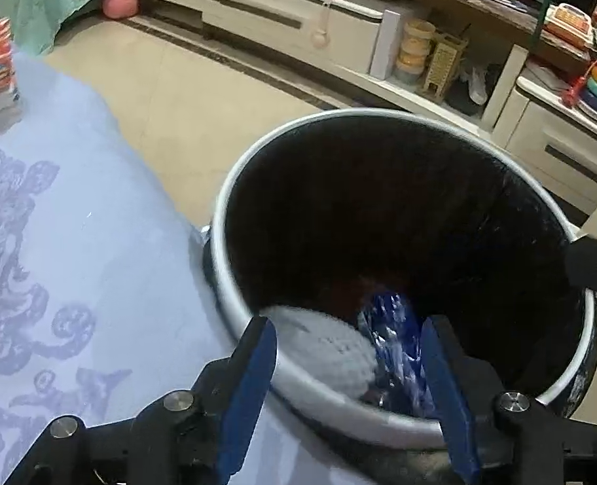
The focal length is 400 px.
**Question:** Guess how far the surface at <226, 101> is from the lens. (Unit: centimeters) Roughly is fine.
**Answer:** 114 cm

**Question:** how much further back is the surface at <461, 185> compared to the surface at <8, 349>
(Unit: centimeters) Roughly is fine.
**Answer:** 12 cm

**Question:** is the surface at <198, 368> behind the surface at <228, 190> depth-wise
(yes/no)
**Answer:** no

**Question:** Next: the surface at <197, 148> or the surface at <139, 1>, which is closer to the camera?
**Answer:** the surface at <197, 148>

